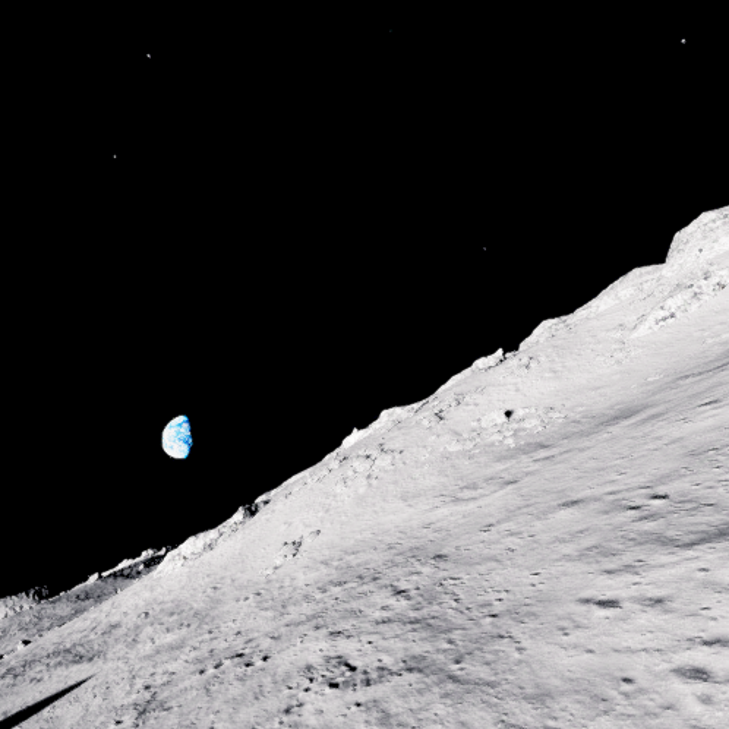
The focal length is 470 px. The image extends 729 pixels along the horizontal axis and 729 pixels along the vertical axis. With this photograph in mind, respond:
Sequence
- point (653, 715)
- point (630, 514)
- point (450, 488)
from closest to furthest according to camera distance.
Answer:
point (653, 715) → point (630, 514) → point (450, 488)

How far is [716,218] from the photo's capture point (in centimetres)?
5965

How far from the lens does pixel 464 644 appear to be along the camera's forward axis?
13698 millimetres

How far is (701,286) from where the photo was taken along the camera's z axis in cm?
4552

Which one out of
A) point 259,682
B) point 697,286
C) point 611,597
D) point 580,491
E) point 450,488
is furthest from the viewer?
point 697,286

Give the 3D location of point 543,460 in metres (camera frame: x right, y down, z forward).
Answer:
(11.63, 6.28, 29.21)

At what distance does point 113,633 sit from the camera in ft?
135

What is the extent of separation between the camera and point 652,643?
403 inches

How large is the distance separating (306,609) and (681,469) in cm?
1908

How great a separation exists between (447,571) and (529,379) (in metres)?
34.3

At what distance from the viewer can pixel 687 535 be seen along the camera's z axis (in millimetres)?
13493

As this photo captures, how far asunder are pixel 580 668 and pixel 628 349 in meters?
40.7

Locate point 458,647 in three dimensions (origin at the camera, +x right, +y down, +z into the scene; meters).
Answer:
(2.88, 8.59, 13.70)

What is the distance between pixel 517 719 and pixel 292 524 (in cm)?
3751

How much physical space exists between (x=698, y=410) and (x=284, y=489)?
50.1m

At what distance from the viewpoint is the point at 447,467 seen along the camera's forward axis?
38519mm

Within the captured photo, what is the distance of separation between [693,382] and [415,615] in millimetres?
24832

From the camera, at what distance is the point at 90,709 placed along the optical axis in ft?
86.5

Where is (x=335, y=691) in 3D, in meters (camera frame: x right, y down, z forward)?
(-0.85, 10.32, 14.53)

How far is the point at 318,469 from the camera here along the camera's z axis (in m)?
62.1

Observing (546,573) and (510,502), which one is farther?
(510,502)

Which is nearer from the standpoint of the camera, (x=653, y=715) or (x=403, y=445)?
(x=653, y=715)

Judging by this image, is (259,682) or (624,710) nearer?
(624,710)
